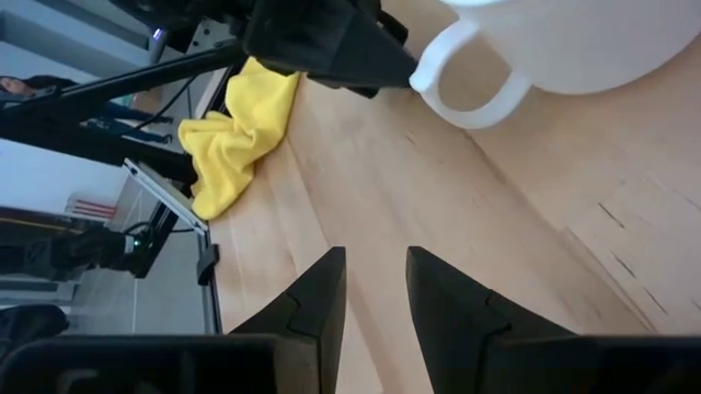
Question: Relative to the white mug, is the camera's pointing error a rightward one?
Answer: no

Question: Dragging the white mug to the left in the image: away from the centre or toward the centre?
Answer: toward the centre

